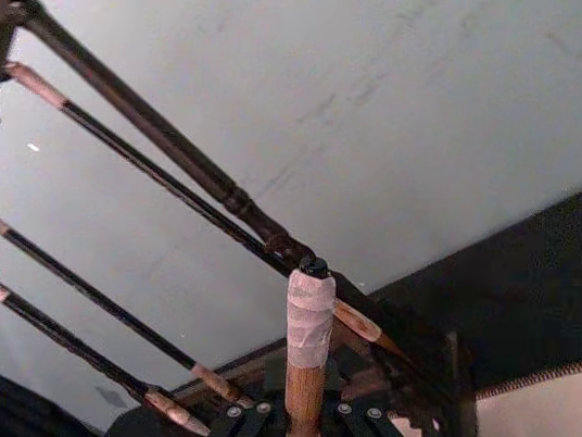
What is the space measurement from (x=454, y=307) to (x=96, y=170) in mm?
373

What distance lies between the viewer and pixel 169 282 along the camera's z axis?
0.54 m

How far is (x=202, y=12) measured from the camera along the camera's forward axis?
321mm

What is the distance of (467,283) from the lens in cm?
35.1

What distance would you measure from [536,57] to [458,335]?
0.636 feet

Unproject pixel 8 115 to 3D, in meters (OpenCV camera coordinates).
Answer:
(-0.288, -0.104, 0.429)

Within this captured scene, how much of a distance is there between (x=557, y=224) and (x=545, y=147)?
0.190 feet

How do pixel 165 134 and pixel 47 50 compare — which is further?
pixel 47 50

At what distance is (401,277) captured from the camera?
0.43 meters

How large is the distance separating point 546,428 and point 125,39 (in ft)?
1.30

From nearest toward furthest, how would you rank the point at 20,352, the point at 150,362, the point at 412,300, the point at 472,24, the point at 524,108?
1. the point at 472,24
2. the point at 524,108
3. the point at 412,300
4. the point at 150,362
5. the point at 20,352

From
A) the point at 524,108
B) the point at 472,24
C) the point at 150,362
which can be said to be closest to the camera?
the point at 472,24

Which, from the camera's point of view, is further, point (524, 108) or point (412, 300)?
point (412, 300)

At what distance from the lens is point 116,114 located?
39.7cm

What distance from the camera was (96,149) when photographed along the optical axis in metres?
0.43

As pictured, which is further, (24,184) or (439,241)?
(24,184)

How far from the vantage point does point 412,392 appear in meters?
0.24

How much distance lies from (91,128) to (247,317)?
0.39 meters

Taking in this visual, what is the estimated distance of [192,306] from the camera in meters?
0.56

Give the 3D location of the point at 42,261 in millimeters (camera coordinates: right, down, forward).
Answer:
(-161, 28, 271)

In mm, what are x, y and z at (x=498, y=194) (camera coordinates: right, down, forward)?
(170, -20, 352)

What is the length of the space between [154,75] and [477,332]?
327 mm

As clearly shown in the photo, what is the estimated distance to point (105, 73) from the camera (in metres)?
0.19
